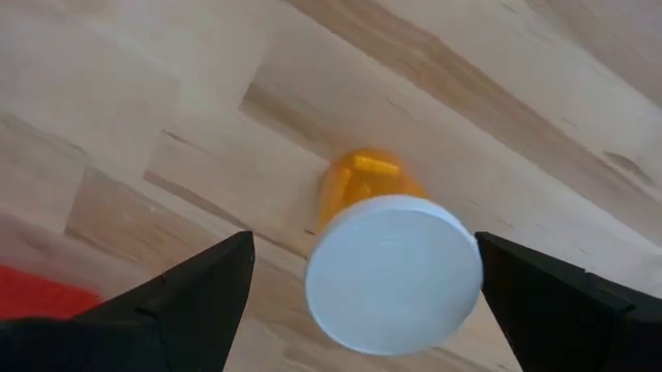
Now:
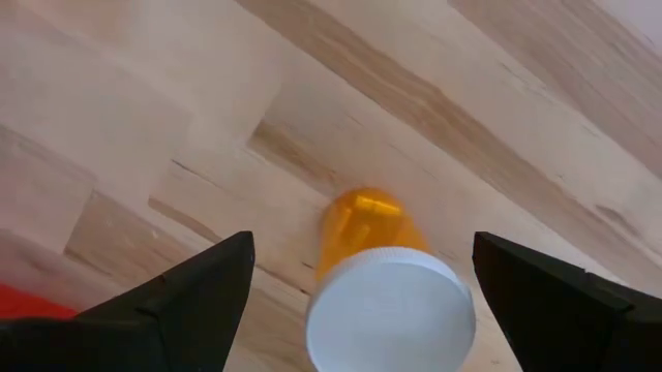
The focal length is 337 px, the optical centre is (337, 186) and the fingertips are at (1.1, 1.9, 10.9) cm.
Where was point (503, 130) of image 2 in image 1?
[505, 76]
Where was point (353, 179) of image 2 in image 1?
[351, 139]
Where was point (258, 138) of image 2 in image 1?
[250, 103]
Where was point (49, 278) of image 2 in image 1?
[49, 258]
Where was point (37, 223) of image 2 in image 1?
[35, 204]
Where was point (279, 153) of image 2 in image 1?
[274, 117]
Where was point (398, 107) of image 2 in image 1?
[395, 60]
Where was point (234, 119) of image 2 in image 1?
[223, 84]
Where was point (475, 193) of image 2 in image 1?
[477, 146]
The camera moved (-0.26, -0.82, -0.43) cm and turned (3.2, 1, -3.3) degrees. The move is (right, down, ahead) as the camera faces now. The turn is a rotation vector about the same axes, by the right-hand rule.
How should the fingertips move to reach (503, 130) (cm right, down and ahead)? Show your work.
Same point in image 1: (505, 76)
Lens distortion: small
With the camera's turn undone = (505, 76) rotated by (-3.2, -1, 3.3) degrees = (501, 107)
Disparity in y = 107 - 130 = -23 px
Pixels from centre = 107 - 186 = -79 px
Depth = (focal length × move down - pixels from centre × move ahead) / disparity = (337 × (-0.82) - (-79) × (-0.43)) / (-23) = (-276.34 - 33.97) / (-23) = -310.31 / (-23) = 13.5 cm
Right of the camera = (x - centre x) × depth / focal length = (503 - 337) × 13.5 / 337 = 6.6 cm
Down from the camera = (y - centre y) × depth / focal length = (130 - 186) × 13.5 / 337 = -2.2 cm
Offset = (right, down, depth) - fingertips = (6.6, -2.2, 13.5) - (1.1, 1.9, 10.9) = (5.5, -4.1, 2.6) cm
Between the fingers? no
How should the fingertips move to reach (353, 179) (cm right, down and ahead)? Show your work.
Same point in image 1: (351, 139)
Lens distortion: small
With the camera's turn undone = (351, 139) rotated by (-3.2, -1, 3.3) degrees = (347, 159)
Disparity in y = 159 - 179 = -20 px
Pixels from centre = 159 - 186 = -27 px
Depth = (focal length × move down - pixels from centre × move ahead) / disparity = (337 × (-0.82) - (-27) × (-0.43)) / (-20) = (-276.34 - 11.61) / (-20) = -287.95 / (-20) = 14.4 cm
Right of the camera = (x - centre x) × depth / focal length = (353 - 337) × 14.4 / 337 = 0.7 cm
Down from the camera = (y - centre y) × depth / focal length = (179 - 186) × 14.4 / 337 = -0.3 cm
Offset = (right, down, depth) - fingertips = (0.7, -0.3, 14.4) - (1.1, 1.9, 10.9) = (-0.4, -2.2, 3.5) cm
Between the fingers? no
